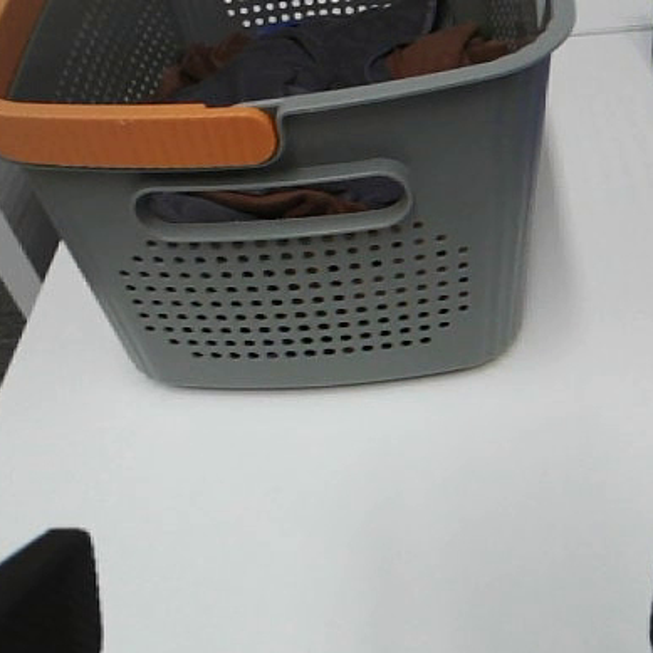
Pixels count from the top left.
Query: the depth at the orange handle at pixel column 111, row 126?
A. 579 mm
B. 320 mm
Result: B
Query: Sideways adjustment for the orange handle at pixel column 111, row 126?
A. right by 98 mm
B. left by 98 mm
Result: B
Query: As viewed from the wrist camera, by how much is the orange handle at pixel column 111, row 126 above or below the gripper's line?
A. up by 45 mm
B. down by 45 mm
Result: A
